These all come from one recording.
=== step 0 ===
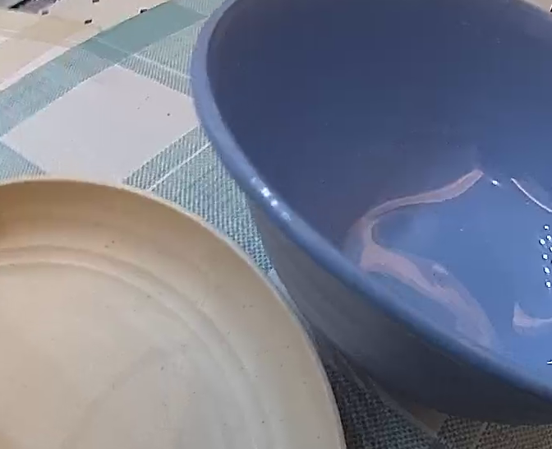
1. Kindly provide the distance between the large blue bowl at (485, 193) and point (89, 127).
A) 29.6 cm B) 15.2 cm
B) 15.2 cm
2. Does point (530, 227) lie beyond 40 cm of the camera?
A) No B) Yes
A) No
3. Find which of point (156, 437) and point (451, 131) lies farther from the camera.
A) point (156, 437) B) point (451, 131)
B) point (451, 131)
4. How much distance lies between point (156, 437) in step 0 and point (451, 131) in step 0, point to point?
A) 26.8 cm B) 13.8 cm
B) 13.8 cm
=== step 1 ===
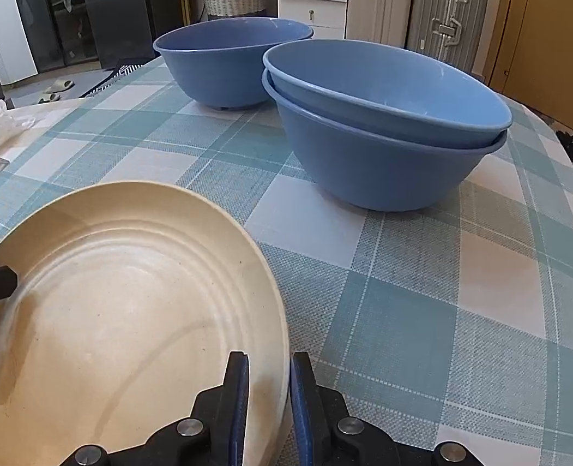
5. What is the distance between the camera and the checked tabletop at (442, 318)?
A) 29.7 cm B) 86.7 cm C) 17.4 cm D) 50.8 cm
C) 17.4 cm
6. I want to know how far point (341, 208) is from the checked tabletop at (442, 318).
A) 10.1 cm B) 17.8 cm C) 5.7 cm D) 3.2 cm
A) 10.1 cm
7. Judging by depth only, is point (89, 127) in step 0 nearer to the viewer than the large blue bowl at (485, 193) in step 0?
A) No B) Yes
A) No
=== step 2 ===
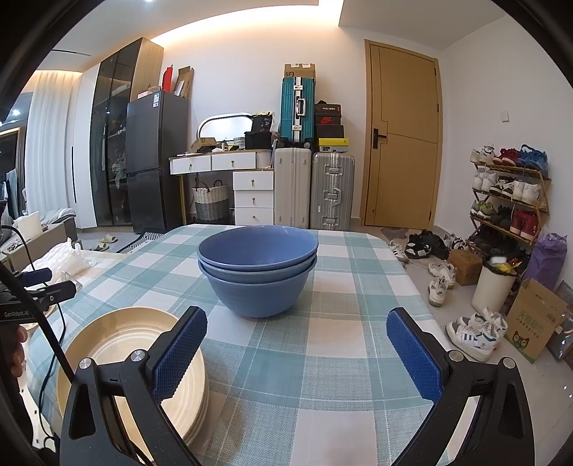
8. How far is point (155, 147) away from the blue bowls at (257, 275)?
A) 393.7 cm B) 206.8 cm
B) 206.8 cm
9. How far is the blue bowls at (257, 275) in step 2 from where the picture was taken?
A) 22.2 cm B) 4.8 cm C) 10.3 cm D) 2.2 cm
A) 22.2 cm
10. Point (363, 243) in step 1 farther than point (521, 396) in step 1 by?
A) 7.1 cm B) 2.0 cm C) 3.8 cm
A) 7.1 cm
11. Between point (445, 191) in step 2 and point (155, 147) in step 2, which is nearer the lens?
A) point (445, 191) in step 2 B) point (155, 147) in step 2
B) point (155, 147) in step 2
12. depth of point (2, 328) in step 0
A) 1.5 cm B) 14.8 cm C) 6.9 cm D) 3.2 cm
B) 14.8 cm
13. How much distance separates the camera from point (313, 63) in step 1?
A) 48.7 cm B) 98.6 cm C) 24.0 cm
C) 24.0 cm
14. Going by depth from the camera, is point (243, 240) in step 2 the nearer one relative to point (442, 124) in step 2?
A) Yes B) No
A) Yes
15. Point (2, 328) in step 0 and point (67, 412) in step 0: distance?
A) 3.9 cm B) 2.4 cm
A) 3.9 cm
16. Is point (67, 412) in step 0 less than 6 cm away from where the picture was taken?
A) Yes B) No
B) No
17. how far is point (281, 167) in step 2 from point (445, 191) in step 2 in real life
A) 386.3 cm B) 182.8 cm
B) 182.8 cm
